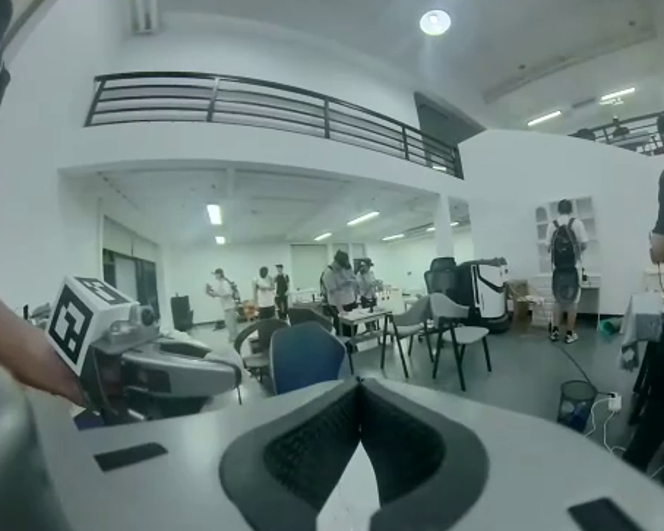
Pixel (192, 250) appears at a camera distance of 5.95 meters.
Between pixel (345, 158) and pixel (440, 126), the more distant from the lens is pixel (440, 126).
In this image, pixel (256, 259) is behind pixel (432, 186) by roughly 2.88 meters.
Looking through the camera, pixel (224, 144) is about 2.36 meters away.
The straight-line distance between pixel (345, 158) and pixel (440, 126) is 5.48 meters.
The range from the camera to pixel (166, 190) is 3.22 meters.
From pixel (432, 186) to pixel (224, 144) it is 3.48 meters.
